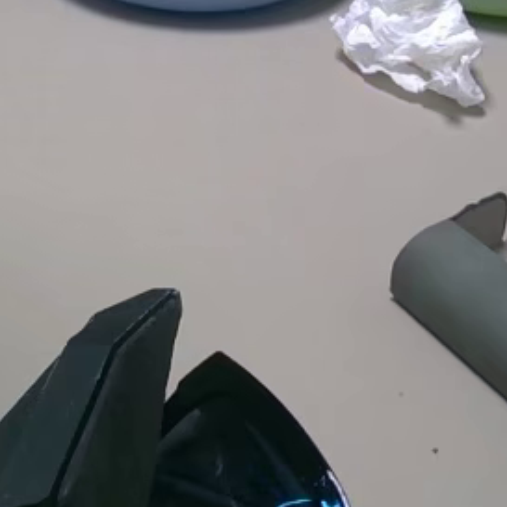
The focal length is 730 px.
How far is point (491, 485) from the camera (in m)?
0.196
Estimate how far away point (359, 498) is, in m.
0.189
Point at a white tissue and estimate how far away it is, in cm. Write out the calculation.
Location: (405, 28)
Endpoints: (359, 67), (465, 18)
Size in the image = sqrt((465 - 359)**2 + (67 - 18)**2) = 117 px
Actual size ~ 5.5 cm
Depth = focal length * actual size / size in the image = 730 * 5.5 / 117 = 34.3 cm
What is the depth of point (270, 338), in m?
0.227
